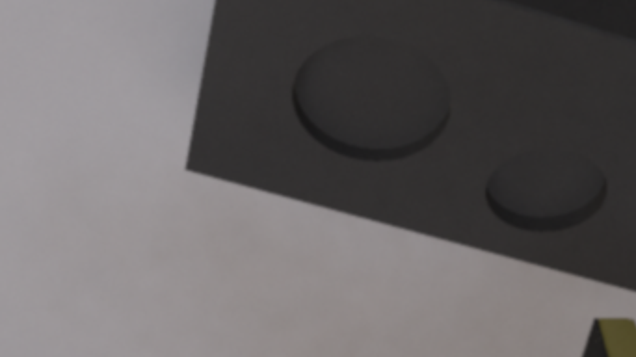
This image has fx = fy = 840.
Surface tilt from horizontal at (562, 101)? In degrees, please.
0°.
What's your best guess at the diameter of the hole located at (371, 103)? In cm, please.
2.9 centimetres.
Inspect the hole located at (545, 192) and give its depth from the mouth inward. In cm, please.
0.4 centimetres.
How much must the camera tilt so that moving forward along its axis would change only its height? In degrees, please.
46°.
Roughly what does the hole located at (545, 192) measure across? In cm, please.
2.3 centimetres.
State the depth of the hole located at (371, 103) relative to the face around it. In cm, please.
0.4 centimetres.
